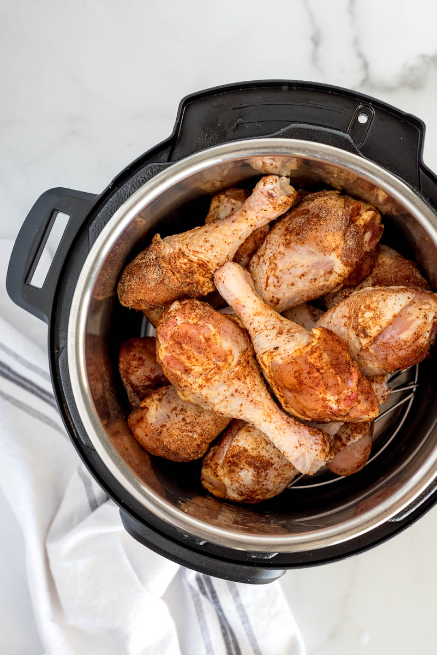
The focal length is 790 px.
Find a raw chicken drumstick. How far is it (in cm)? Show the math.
Pixel: (199, 250)
Edge pixels: (121, 302), (292, 187)
Apparent size = sqrt((292 - 121)**2 + (302 - 187)**2) = 206 px
True size ~ 12.7 cm
Distance from the camera = focal length * true size / apparent size = 790 * 12.7 / 206 = 48.7 cm
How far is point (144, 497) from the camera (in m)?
0.466
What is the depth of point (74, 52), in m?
0.595
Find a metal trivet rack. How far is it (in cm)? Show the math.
Pixel: (381, 426)
Edge pixels: (300, 488), (419, 382)
Apparent size = sqrt((419 - 300)**2 + (488 - 382)**2) = 159 px
True size ~ 10.9 cm
Distance from the camera = focal length * true size / apparent size = 790 * 10.9 / 159 = 54.2 cm
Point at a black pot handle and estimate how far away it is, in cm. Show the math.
Pixel: (36, 246)
Edge pixels: (20, 307), (67, 189)
Apparent size = sqrt((67 - 20)**2 + (307 - 189)**2) = 127 px
True size ~ 7.4 cm
Distance from the camera = focal length * true size / apparent size = 790 * 7.4 / 127 = 46.0 cm
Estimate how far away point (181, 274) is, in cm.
48.9
